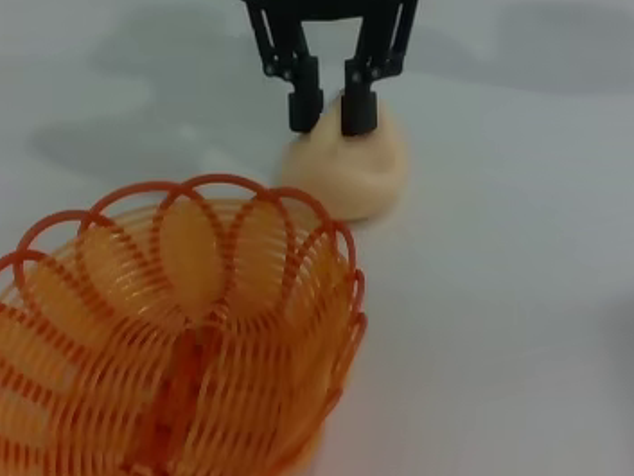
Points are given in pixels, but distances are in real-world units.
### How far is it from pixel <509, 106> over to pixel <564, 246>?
Approx. 12.7 cm

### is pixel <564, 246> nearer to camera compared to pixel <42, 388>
No

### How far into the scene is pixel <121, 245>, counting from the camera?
Approx. 46.9 cm

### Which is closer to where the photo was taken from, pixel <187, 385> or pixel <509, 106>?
Pixel <187, 385>

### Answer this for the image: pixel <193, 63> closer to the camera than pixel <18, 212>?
No

